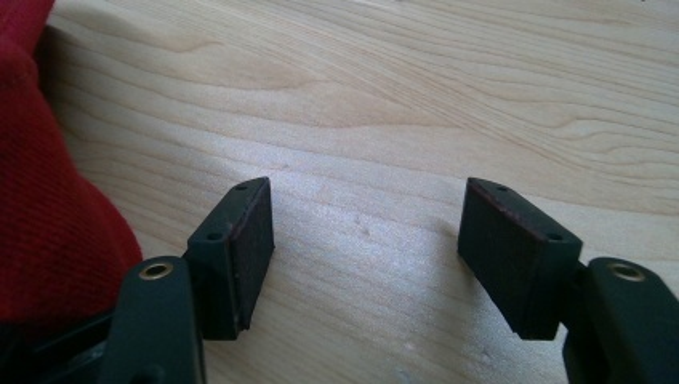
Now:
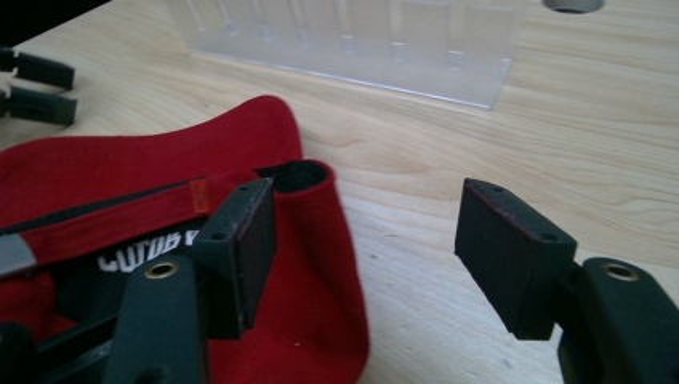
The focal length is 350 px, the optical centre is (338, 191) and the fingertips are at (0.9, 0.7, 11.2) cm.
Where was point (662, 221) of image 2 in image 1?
[609, 148]
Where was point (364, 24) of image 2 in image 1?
out of view
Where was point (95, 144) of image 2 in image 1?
out of view
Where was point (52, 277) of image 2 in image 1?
out of view
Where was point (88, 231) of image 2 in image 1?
out of view
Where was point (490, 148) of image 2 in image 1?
[398, 52]
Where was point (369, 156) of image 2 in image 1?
[224, 64]
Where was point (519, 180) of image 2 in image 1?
[435, 96]
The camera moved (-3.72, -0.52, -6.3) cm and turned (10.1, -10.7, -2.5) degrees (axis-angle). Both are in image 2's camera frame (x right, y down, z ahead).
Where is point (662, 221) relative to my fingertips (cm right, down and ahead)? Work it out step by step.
Same point in image 1: (609, 148)
Lens distortion: small
Without the rotation = (609, 148) rotated by (-10.1, 10.7, 2.5) degrees = (732, 224)
Parallax in x = 732 − 662 = 70 px
Pixels from centre = 732 − 338 = 394 px
Depth = (focal length × move right − pixels from centre × move ahead) / parallax = (350 × (-3.72) − 394 × (-6.3)) / 70 = (-1302 − (-2482.2)) / 70 = 1180.2 / 70 = 16.9 cm
Right of the camera ≈ 15.8 cm
Down from the camera ≈ 1.5 cm
Offset = (right, down, depth) − fingertips = (15.8, 1.5, 16.9) − (0.9, 0.7, 11.2) = (14.9, 0.8, 5.7) cm
Would the fingertips close on that exact spot? no
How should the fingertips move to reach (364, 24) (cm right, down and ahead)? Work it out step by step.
Same point in image 1: out of view, so can't triangulate
Depth ≈ 23.5 cm
Right of the camera = (x − centre x) × depth / focal length = (364 − 338) × 23.5 / 350 = 1.7 cm
Down from the camera = (y − centre y) × depth / focal length = (24 − 191) × 23.5 / 350 = -11.2 cm
Offset = (right, down, depth) − fingertips = (1.7, -11.2, 23.5) − (0.9, 0.7, 11.2) = (0.8, -11.9, 12.3) cm
Would the fingertips close on that exact spot? no
